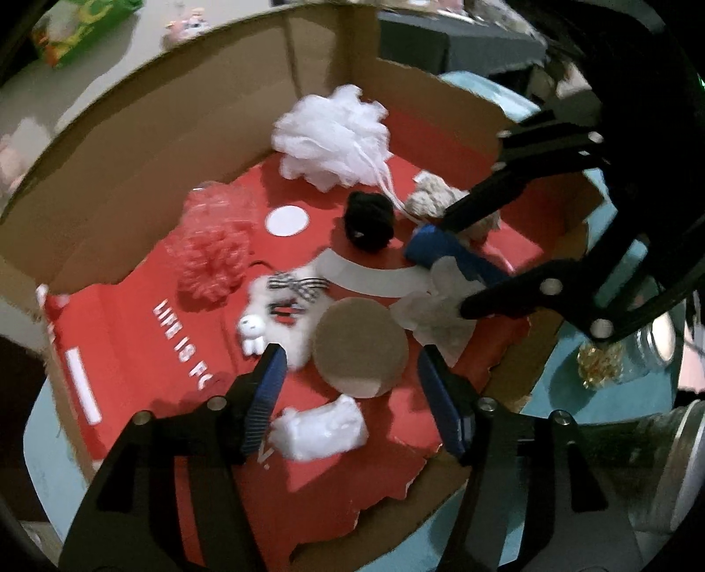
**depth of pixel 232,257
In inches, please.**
6 inches

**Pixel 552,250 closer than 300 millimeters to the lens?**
Yes

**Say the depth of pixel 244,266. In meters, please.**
0.16 meters

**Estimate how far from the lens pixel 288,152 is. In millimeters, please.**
169 millimeters

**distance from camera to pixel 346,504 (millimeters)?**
110 millimeters

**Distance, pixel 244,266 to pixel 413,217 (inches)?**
5 inches

